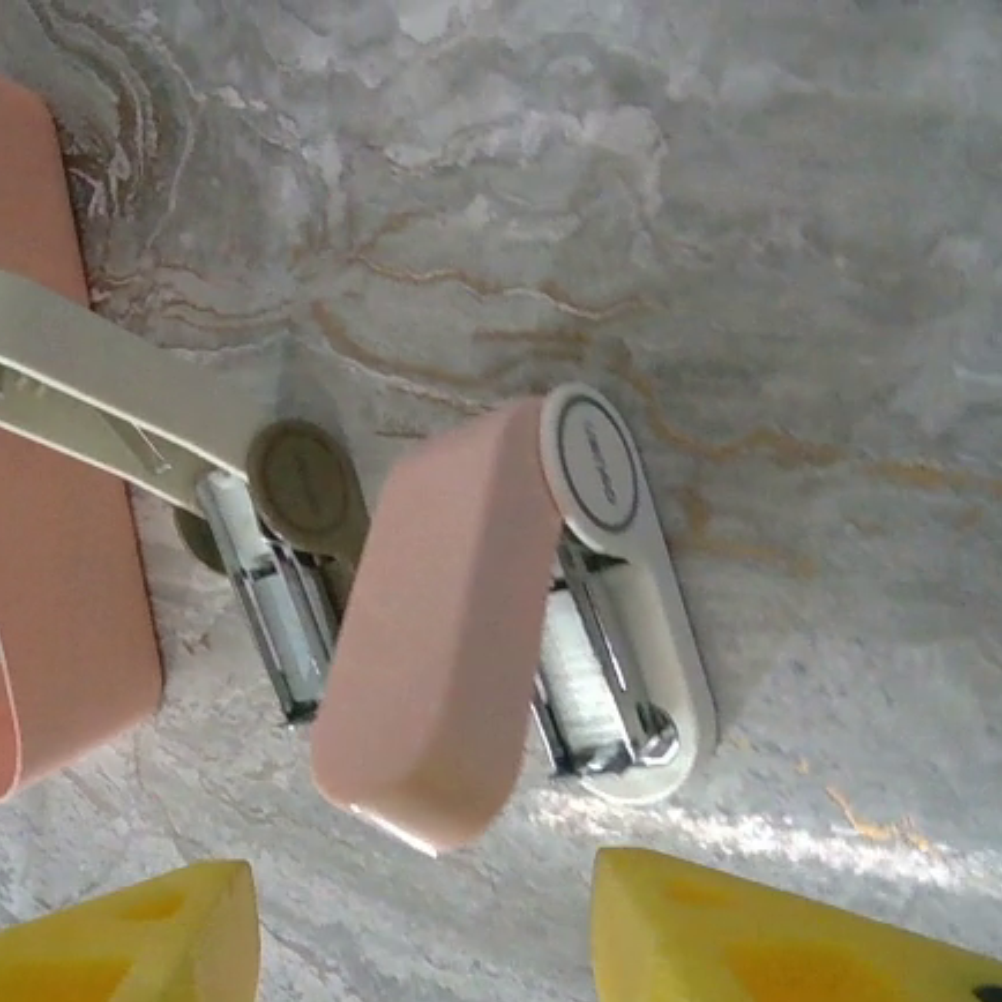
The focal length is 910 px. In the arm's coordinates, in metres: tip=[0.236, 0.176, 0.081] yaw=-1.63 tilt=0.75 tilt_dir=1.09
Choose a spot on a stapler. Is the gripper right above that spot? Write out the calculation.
Stapler: at (596, 578)
Spot straight below the gripper: (649, 750)
Gap right in the picture ≈ -0.010 m
Gap up in the picture ≈ 0.024 m
Picture right, in the arm's axes = (cos(yaw), sin(yaw)) = (cos(-1.63), sin(-1.63)) = (-0.059, -0.998)
Picture up, in the arm's axes = (-sin(yaw), cos(yaw)) = (0.998, -0.059)
Move = gap right × picture right + gap up × picture up = -0.010 × (-0.059, -0.998) + 0.024 × (0.998, -0.059) = (0.025, 0.009) m
Goal = tip + move = (0.236, 0.176) + (0.025, 0.009) = (0.261, 0.185) m
Length of the move = √(0.025² + 0.009²) = 0.027 m
Lined up (within 0.02 m)? 0.027 ≥ 0.02, so no
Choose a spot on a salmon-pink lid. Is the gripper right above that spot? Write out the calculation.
Salmon-pink lid: at (446, 624)
Spot straight below the gripper: (649, 750)
Gap right in the picture ≈ -0.010 m
Gap up in the picture ≈ 0.024 m
Picture right, in the arm's axes = (cos(yaw), sin(yaw)) = (cos(-1.63), sin(-1.63)) = (-0.059, -0.998)
Picture up, in the arm's axes = (-sin(yaw), cos(yaw)) = (0.998, -0.059)
Move = gap right × picture right + gap up × picture up = -0.010 × (-0.059, -0.998) + 0.024 × (0.998, -0.059) = (0.025, 0.009) m
Goal = tip + move = (0.236, 0.176) + (0.025, 0.009) = (0.261, 0.185) m
Length of the move = √(0.025² + 0.009²) = 0.027 m
Lined up (within 0.02 m)? 0.027 ≥ 0.02, so no
